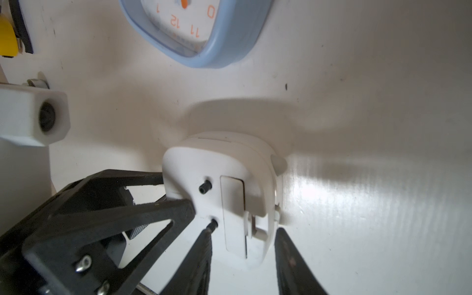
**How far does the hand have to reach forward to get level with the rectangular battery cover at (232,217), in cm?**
Approximately 1.5 cm.

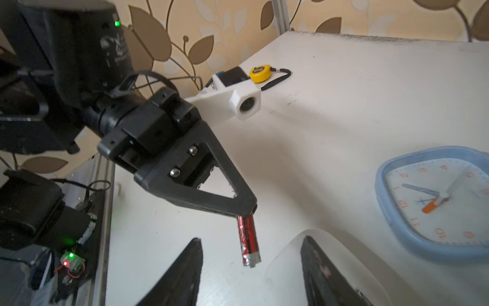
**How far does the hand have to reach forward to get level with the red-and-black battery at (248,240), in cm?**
Approximately 2.4 cm.

